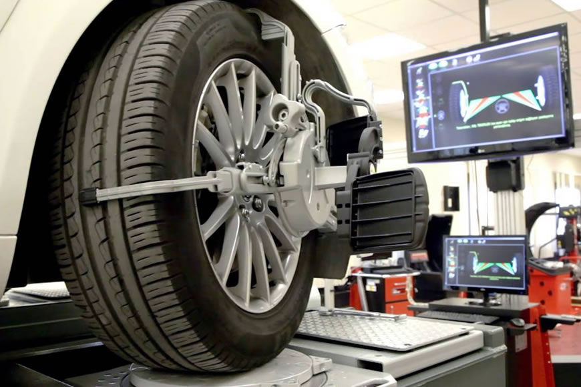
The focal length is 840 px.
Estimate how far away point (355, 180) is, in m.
1.867
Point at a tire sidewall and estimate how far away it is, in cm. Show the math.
Location: (183, 207)
Edges: (205, 23), (240, 353)
Size in pixels = √((240 − 205)² + (353 − 23)²) = 332 px
Real size ≈ 71.1 cm
Depth = focal length × real size / size in pixels = 840 × 71.1 / 332 = 179.9 cm
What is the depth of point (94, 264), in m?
1.720
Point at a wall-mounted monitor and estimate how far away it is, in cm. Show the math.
Location: (491, 99)
Edges: (405, 120), (569, 79)
Size in pixels = √((569 − 405)² + (120 − 79)²) = 169 px
Real size ≈ 70.5 cm
Depth = focal length × real size / size in pixels = 840 × 70.5 / 169 = 350.4 cm
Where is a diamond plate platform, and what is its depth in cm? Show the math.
Location: (378, 331)
Edges: (299, 327), (467, 332)
Size in pixels = √((467 − 299)² + (332 − 327)²) = 168 px
Real size ≈ 43.7 cm
Depth = focal length × real size / size in pixels = 840 × 43.7 / 168 = 218.5 cm
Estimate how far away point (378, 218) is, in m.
1.861
